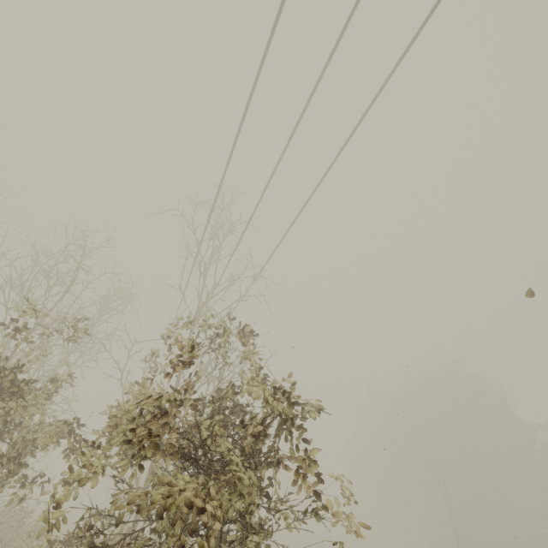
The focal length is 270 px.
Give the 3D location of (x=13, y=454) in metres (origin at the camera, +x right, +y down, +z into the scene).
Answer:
(-4.37, 3.02, 4.59)

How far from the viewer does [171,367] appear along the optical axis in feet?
8.01

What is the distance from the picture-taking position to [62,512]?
9.41ft

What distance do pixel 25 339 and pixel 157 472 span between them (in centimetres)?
316

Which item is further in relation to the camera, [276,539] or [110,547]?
[276,539]

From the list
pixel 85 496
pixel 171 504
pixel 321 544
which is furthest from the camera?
pixel 85 496

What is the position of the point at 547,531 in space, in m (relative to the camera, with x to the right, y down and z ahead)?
(18.05, 16.98, 18.08)

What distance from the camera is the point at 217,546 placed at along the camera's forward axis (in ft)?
8.89

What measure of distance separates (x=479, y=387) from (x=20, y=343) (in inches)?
1264

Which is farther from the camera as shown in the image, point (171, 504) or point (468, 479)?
point (468, 479)

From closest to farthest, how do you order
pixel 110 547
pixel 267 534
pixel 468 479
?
1. pixel 110 547
2. pixel 267 534
3. pixel 468 479

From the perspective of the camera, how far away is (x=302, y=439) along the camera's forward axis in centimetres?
282

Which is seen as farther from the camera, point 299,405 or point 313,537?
point 313,537

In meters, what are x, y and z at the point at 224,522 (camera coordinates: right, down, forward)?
(-0.50, 2.54, 2.80)

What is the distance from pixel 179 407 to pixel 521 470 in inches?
1309

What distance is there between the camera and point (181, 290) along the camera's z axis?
10461mm

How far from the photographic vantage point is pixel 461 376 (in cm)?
2878

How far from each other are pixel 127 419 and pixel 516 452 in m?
32.0

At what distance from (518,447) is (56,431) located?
113 ft

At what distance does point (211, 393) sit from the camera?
26.2 ft

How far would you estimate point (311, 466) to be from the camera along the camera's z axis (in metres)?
2.54
